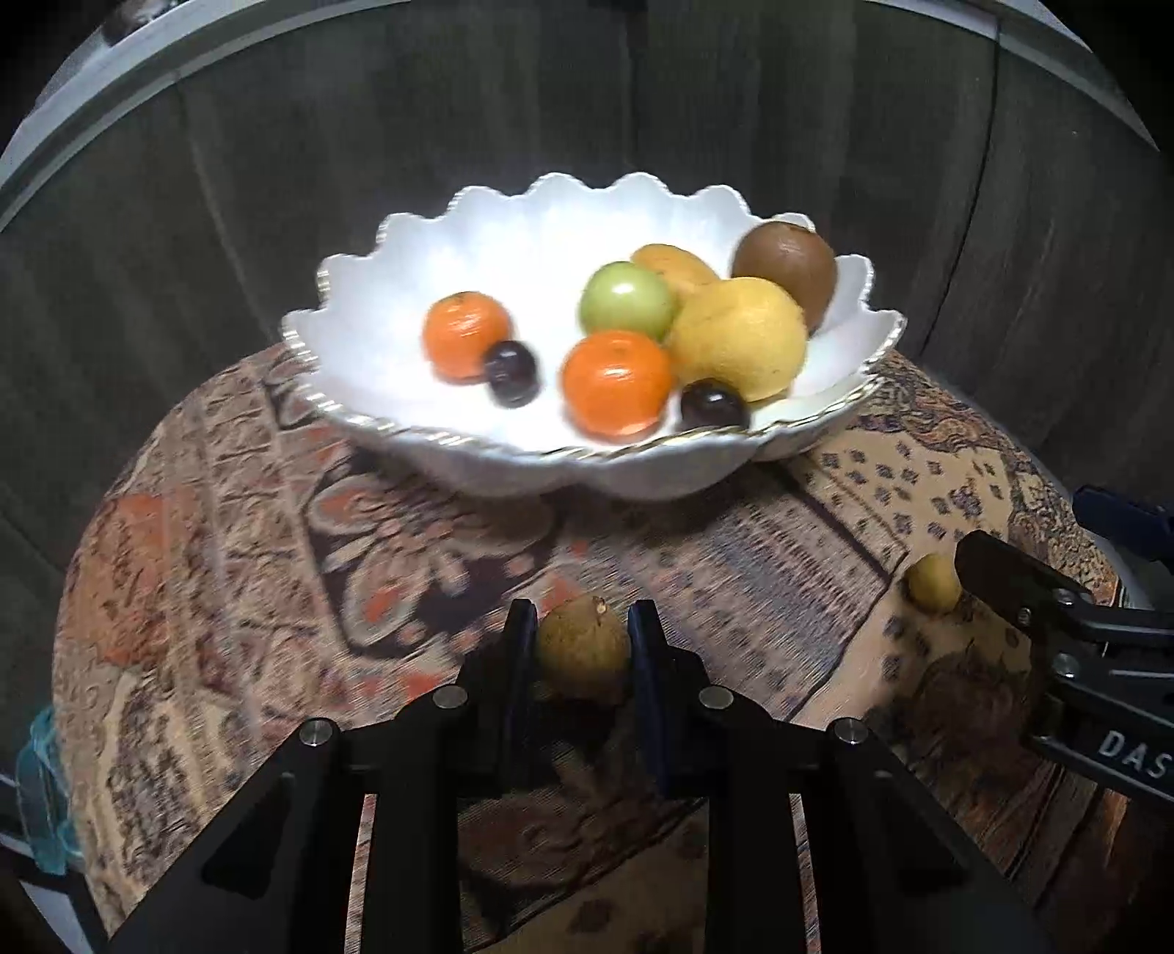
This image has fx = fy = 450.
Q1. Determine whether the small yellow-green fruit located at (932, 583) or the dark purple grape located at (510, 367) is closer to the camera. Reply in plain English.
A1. Comparing the small yellow-green fruit located at (932, 583) and the dark purple grape located at (510, 367), the smaller distance from the camera belongs to the small yellow-green fruit.

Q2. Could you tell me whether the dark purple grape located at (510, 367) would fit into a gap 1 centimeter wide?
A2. no

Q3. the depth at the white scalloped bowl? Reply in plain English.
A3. Relative to the camera, the white scalloped bowl sits at a depth of 18.6 centimeters.

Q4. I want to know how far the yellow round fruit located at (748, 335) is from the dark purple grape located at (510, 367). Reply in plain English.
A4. The yellow round fruit located at (748, 335) and the dark purple grape located at (510, 367) sit about 10.1 centimeters from each other.

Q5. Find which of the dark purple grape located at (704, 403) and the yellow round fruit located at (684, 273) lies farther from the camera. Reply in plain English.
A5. Ranking the dark purple grape located at (704, 403) and the yellow round fruit located at (684, 273) by depth, the farther comes out as the yellow round fruit.

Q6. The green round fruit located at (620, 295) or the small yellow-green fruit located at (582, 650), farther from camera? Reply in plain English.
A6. Comparing the small yellow-green fruit located at (582, 650) and the green round fruit located at (620, 295), the more distant object is the green round fruit.

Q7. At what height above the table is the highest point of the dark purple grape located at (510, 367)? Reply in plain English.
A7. The top of the dark purple grape located at (510, 367) is 3.1 centimeters above the table.

